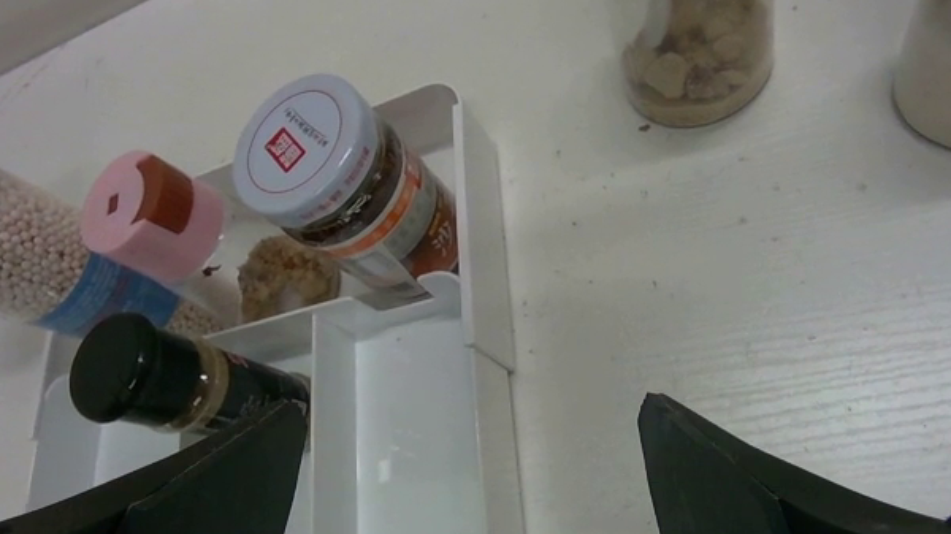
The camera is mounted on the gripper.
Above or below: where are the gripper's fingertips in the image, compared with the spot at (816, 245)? below
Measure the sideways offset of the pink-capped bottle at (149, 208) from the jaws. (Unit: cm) left: 12.7 cm
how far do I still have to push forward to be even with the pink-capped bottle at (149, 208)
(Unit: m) 0.111 m
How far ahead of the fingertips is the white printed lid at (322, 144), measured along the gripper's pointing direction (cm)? 11.8 cm
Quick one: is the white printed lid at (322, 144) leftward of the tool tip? yes
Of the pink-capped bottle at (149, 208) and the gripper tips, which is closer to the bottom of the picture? the gripper tips
